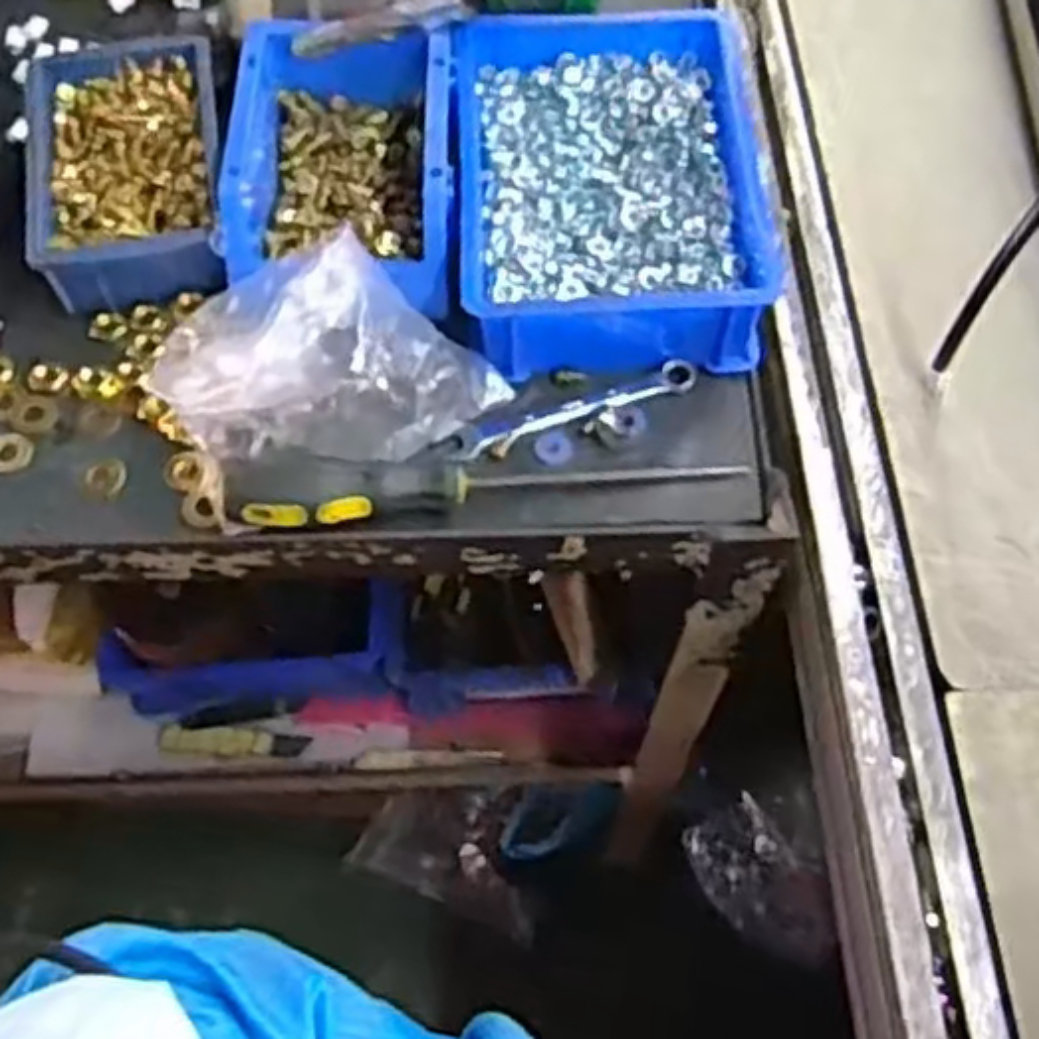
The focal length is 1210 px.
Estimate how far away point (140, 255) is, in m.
0.611
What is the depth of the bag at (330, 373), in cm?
56.7
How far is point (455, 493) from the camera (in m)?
0.548
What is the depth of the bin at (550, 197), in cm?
63.8
